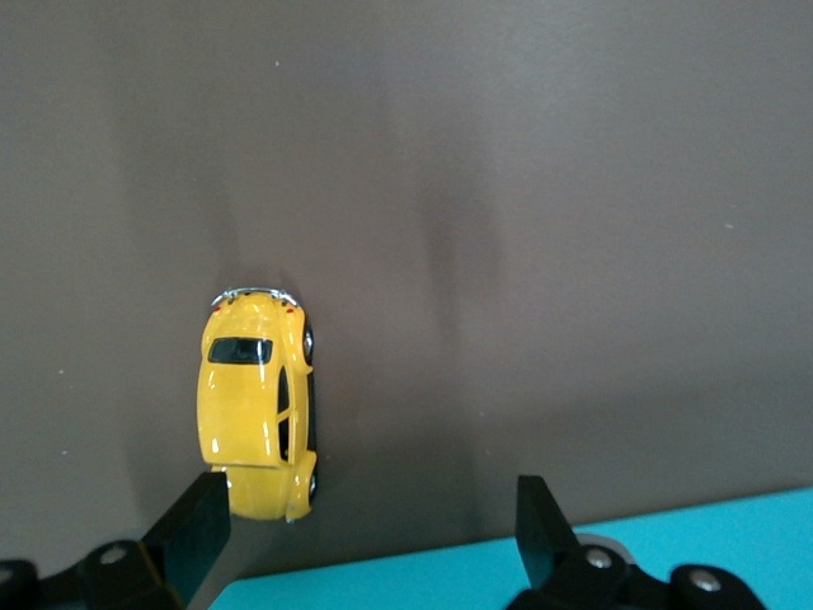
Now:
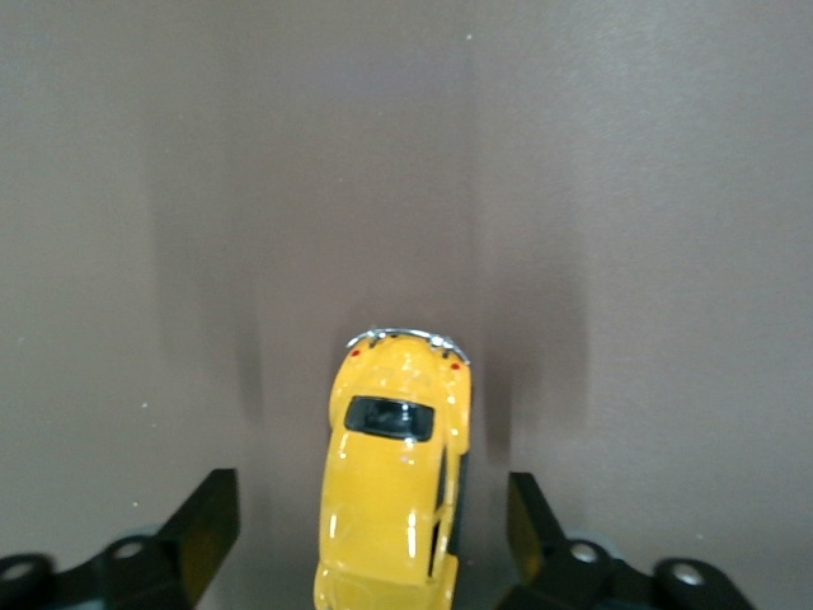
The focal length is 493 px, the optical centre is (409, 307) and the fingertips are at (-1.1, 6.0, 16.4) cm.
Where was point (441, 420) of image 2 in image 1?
[278, 348]
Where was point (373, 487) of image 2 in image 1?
[231, 399]
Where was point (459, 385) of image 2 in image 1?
[293, 324]
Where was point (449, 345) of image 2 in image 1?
[284, 295]
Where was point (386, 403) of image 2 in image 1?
[238, 341]
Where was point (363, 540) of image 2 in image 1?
[229, 437]
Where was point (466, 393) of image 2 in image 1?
[300, 328]
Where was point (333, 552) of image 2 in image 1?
[208, 449]
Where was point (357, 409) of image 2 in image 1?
[217, 348]
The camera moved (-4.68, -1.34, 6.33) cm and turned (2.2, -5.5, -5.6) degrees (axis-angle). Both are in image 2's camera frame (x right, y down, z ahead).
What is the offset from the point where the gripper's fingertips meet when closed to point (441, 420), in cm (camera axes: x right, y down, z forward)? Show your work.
Match in image 1: (278, 348)
Lens distortion: small
Corrected for the turn = (278, 348) rotated by (-2.2, 5.5, 5.6) degrees = (323, 356)
Shift in x = 323 - 441 = -118 px
Pixels from centre = 323 - 409 = -86 px
Depth = (focal length * move right - pixels from centre * move ahead) / shift = (493 * (-4.68) - (-86) * 6.33) / (-118) = (-2307.24 - (-544.38)) / (-118) = -1762.86 / (-118) = 14.9 cm
Right of the camera = (x - centre x) * depth / focal length = (441 - 409) * 14.9 / 493 = 1.0 cm
Down from the camera = (y - centre y) * depth / focal length = (420 - 307) * 14.9 / 493 = 3.4 cm
From the fingertips = (right, down, depth) - fingertips = (1.0, 3.4, 14.9) - (-1.1, 6.0, 16.4) = (2.1, -2.6, -1.5) cm
Between the fingers? no
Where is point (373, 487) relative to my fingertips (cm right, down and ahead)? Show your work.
Match in image 1: (231, 399)
Lens distortion: small
Corrected for the turn = (231, 399) rotated by (-2.2, 5.5, 5.6) degrees = (273, 400)
Shift in x = 273 - 373 = -100 px
Pixels from centre = 273 - 409 = -136 px
Depth = (focal length * move right - pixels from centre * move ahead) / shift = (493 * (-4.68) - (-136) * 6.33) / (-100) = (-2307.24 - (-860.88)) / (-100) = -1446.36 / (-100) = 14.5 cm
Right of the camera = (x - centre x) * depth / focal length = (373 - 409) * 14.5 / 493 = -1.1 cm
Down from the camera = (y - centre y) * depth / focal length = (487 - 307) * 14.5 / 493 = 5.3 cm
From the fingertips = (right, down, depth) - fingertips = (-1.1, 5.3, 14.5) - (-1.1, 6.0, 16.4) = (0.0, -0.7, -1.9) cm
Between the fingers? yes
